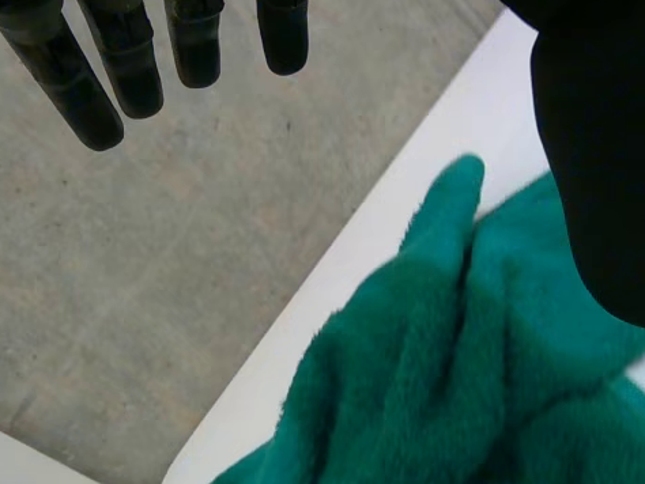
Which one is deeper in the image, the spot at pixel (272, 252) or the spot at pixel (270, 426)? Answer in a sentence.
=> That would be the spot at pixel (272, 252).
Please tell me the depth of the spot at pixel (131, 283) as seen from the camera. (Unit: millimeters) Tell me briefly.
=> Estimated at 451 millimetres.
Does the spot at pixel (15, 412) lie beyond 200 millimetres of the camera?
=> yes
